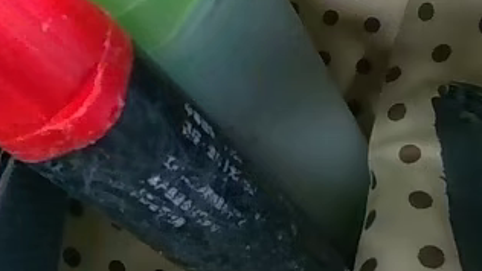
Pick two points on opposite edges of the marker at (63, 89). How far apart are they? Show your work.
Actual size ~ 1.7 cm
Edges: (14, 155), (114, 22)
Size in pixels = sqrt((114 - 14)**2 + (155 - 22)**2) = 166 px
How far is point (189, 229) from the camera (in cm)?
7.5
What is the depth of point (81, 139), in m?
0.06
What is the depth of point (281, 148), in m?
0.10
